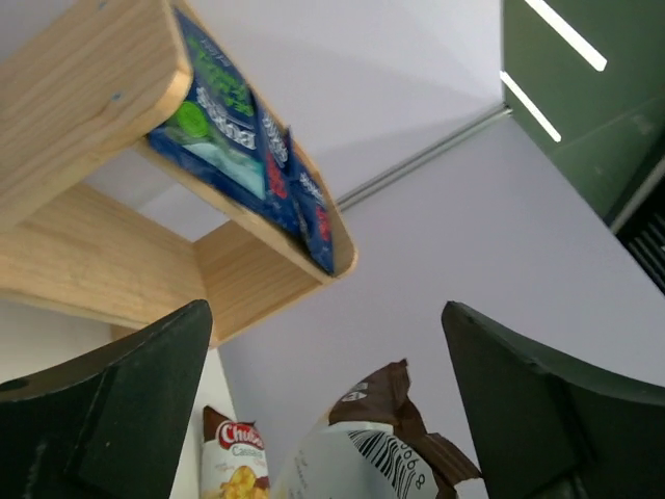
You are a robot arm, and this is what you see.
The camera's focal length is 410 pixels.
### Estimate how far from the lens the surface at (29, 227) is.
About 430 millimeters from the camera.

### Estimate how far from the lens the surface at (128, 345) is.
About 94 millimeters from the camera.

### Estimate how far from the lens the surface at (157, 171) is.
About 770 millimeters from the camera.

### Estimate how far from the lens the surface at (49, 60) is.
About 357 millimeters from the camera.

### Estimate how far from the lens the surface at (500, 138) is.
About 1004 millimeters from the camera.

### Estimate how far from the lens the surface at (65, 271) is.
About 444 millimeters from the camera.

